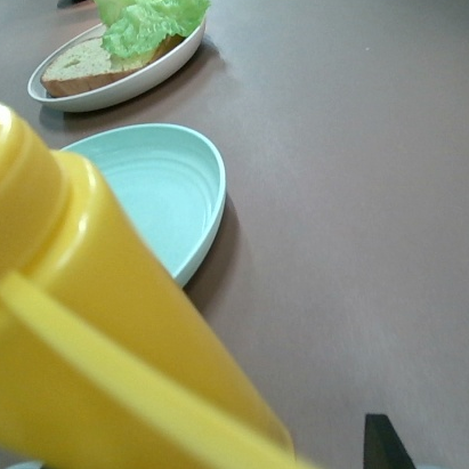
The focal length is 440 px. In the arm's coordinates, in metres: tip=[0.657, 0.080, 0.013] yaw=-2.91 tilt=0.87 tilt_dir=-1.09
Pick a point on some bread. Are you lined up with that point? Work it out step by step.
Bread: pixel (83, 67)
Spot straight below the gripper: (255, 436)
Gap right in the image ~ -0.178 m
Gap up in the image ~ 0.378 m
Image right, in the arm's axes = (cos(yaw), sin(yaw)) = (cos(-2.91), sin(-2.91)) = (-0.973, -0.230)
Image up, in the arm's axes = (-sin(yaw), cos(yaw)) = (0.230, -0.973)
Move = gap right * image right + gap up * image up = -0.178 * (-0.973, -0.230) + 0.378 * (0.230, -0.973) = (0.260, -0.327) m
Target = tip + move = (0.657, 0.080) + (0.260, -0.327) = (0.917, -0.247) m
Length of the move = sqrt(0.260**2 + (-0.327)**2) = 0.418 m
Lined up (within 0.02 m)? 0.418 >= 0.02, so no
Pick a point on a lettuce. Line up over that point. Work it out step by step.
Lettuce: pixel (139, 21)
Spot straight below the gripper: (255, 436)
Gap right in the image ~ -0.109 m
Gap up in the image ~ 0.396 m
Image right, in the arm's axes = (cos(yaw), sin(yaw)) = (cos(-2.91), sin(-2.91)) = (-0.973, -0.230)
Image up, in the arm's axes = (-sin(yaw), cos(yaw)) = (0.230, -0.973)
Move = gap right * image right + gap up * image up = -0.109 * (-0.973, -0.230) + 0.396 * (0.230, -0.973) = (0.197, -0.360) m
Target = tip + move = (0.657, 0.080) + (0.197, -0.360) = (0.854, -0.280) m
Length of the move = sqrt(0.197**2 + (-0.360)**2) = 0.410 m
Lined up already (within 0.02 m)? 0.410 >= 0.02, so no
